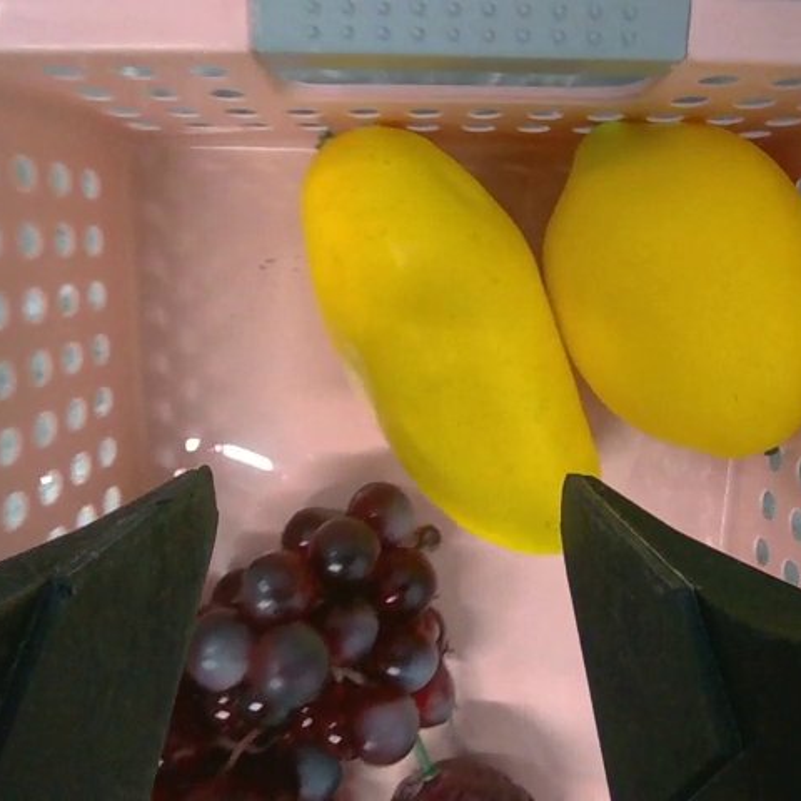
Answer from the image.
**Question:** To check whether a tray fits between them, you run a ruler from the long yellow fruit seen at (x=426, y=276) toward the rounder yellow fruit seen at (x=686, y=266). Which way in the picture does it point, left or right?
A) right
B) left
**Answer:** A

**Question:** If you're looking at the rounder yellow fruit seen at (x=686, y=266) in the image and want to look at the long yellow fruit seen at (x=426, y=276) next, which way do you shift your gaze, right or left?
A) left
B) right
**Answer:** A

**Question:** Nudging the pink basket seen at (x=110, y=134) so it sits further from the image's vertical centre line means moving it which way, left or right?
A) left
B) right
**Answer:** A

